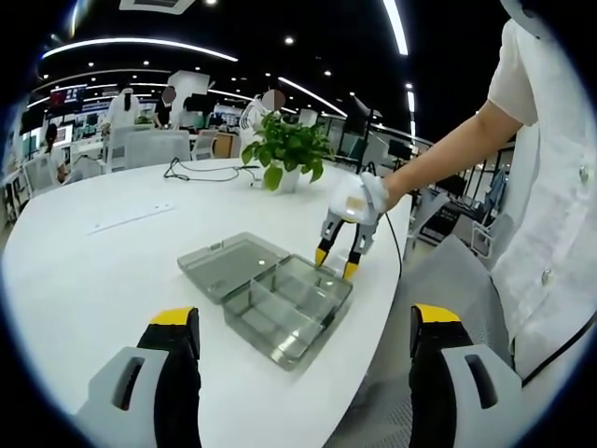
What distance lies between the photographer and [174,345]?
5.7cm

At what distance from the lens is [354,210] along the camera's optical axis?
263mm

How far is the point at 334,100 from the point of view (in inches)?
187.33

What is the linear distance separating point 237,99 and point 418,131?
5419 mm

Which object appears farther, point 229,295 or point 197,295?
point 197,295

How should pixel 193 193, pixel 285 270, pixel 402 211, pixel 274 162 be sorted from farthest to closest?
1. pixel 402 211
2. pixel 274 162
3. pixel 193 193
4. pixel 285 270

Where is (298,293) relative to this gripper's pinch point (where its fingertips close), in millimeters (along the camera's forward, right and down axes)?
(194, -10, 57)

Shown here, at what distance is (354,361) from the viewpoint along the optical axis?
8.14 inches

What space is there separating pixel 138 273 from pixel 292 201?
55.9 centimetres

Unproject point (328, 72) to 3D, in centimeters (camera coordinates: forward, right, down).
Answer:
(356.1, 60.3, -349.9)

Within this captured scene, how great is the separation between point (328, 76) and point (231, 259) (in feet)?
16.363

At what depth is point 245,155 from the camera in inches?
26.25

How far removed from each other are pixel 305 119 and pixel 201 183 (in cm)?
522.3

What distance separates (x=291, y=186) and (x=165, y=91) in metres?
4.057

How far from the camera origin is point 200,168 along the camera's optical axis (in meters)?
0.889

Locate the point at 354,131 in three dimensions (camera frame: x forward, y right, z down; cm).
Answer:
(197.7, 58.2, -102.7)

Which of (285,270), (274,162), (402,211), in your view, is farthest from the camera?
(402,211)

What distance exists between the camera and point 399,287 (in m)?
0.370

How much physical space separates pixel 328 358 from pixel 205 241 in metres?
0.322

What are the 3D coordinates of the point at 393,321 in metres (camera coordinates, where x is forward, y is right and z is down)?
(0.283, 0.156, 0.170)

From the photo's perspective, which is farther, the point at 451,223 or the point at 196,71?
the point at 196,71

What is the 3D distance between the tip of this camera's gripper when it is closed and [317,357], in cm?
14.6

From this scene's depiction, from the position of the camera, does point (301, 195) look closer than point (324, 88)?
Yes

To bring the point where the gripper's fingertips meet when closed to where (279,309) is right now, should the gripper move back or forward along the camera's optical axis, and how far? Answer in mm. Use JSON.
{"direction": "forward", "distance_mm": 133}

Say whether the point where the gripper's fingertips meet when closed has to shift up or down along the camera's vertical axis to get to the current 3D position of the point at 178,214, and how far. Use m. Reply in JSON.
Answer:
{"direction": "up", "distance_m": 0.082}

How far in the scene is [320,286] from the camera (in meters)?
0.316

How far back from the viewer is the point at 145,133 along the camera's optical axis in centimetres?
74.2
